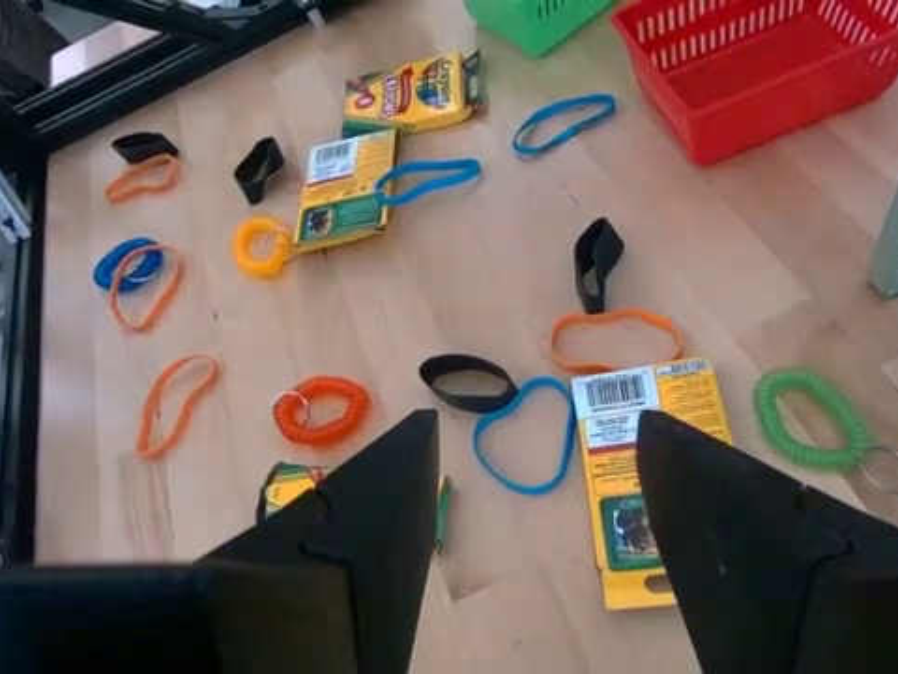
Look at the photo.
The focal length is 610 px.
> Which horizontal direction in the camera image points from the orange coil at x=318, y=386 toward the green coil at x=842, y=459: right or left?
right
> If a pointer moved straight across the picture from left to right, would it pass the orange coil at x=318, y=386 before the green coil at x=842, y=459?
yes
